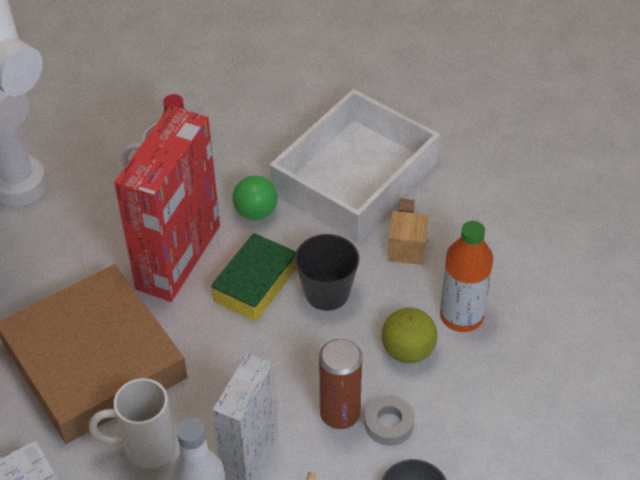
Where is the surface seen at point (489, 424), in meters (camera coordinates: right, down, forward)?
(0.219, 0.239, 1.586)

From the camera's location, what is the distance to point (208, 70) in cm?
202.9

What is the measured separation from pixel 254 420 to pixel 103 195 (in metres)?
0.542

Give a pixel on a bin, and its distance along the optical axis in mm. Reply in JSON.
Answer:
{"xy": [354, 164], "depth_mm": 1884}

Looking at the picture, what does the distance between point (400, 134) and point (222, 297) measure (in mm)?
407

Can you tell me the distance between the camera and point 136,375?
5.188 ft

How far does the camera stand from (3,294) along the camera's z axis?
5.673 feet

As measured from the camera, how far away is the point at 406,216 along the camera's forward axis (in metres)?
1.750

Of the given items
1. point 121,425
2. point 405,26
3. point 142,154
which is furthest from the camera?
point 405,26

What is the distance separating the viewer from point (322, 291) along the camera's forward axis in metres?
1.658

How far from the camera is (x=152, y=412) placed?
5.121ft

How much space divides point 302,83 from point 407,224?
1.267 feet

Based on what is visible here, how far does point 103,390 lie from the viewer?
1.567 m

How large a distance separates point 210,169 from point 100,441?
0.407 metres

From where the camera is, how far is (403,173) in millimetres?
1800

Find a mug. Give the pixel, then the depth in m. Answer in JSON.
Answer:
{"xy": [144, 436], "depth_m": 1.488}

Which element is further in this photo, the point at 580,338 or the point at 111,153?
the point at 111,153

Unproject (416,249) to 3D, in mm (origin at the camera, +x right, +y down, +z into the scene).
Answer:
(136, 13, 1734)

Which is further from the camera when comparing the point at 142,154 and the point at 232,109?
the point at 232,109
